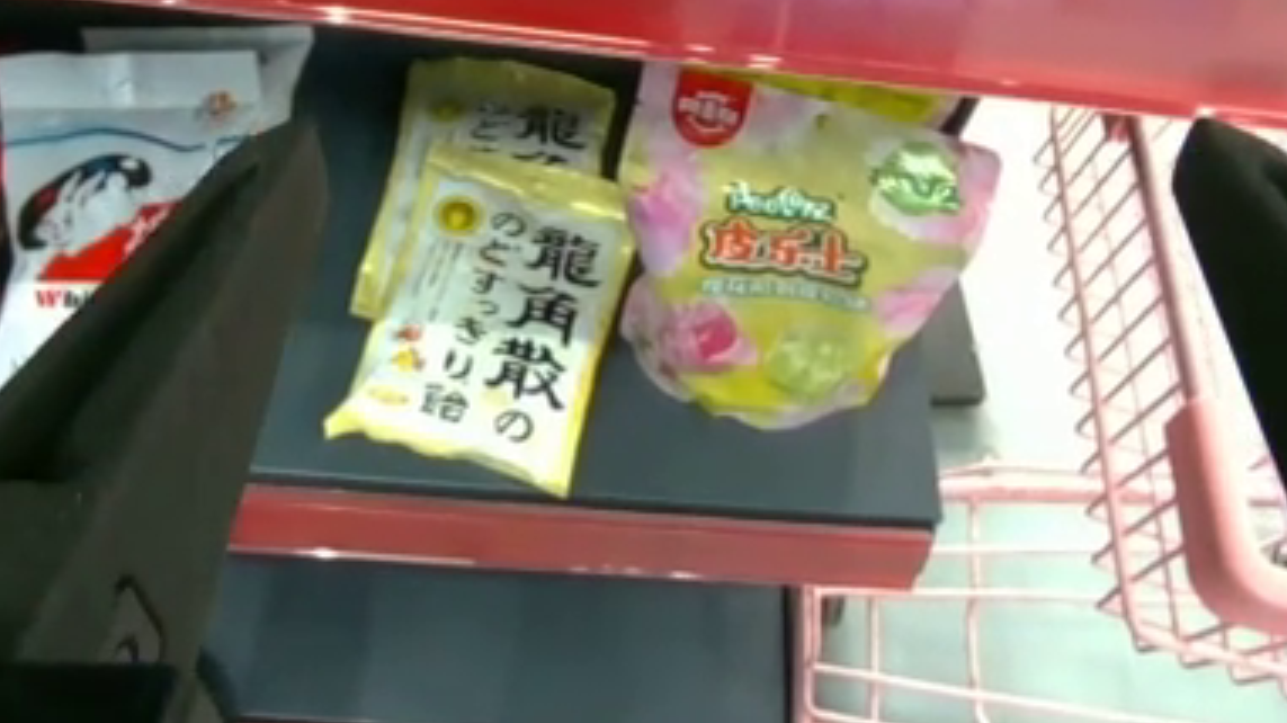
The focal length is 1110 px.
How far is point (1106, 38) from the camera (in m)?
0.273
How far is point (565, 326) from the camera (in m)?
0.619
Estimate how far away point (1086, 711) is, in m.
1.027
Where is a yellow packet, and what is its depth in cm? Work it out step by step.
Pixel: (484, 346)
Endpoints: (397, 289), (602, 345)
Span in pixels = √((602 − 397)² + (345 − 289)²) = 213 px
True span ≈ 11.8 cm
Distance from the camera = focal length × true span / span in pixels = 1110 × 11.8 / 213 = 61.5 cm
